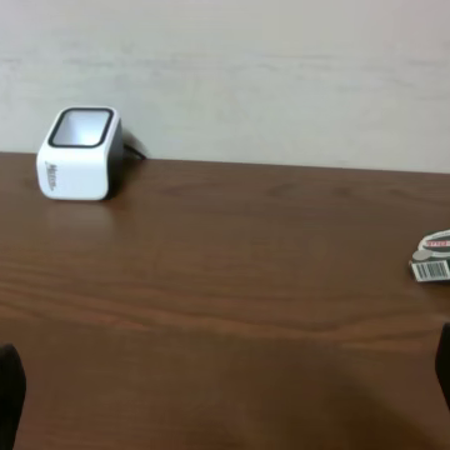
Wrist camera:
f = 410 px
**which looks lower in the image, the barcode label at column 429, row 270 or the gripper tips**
the gripper tips

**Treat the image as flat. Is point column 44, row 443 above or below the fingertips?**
below

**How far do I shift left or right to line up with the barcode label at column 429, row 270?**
18.7 centimeters right

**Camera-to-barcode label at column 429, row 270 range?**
36.3 centimeters

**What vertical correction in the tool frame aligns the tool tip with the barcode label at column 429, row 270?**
11.8 centimeters down

